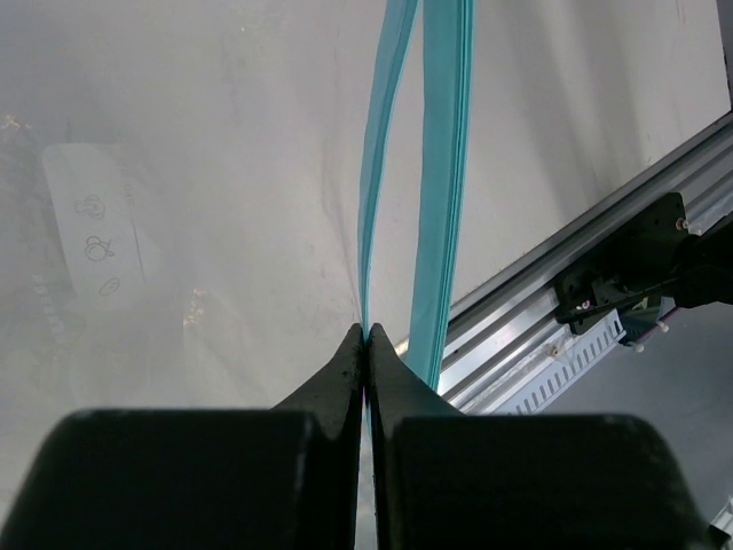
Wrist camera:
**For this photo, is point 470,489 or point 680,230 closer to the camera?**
Point 470,489.

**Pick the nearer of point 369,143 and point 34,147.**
Point 34,147.

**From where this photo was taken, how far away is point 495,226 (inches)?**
15.5 inches.

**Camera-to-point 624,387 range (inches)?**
20.0 inches.

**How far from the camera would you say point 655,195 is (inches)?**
19.0 inches.

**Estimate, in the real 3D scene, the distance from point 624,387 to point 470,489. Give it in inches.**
22.3 inches.

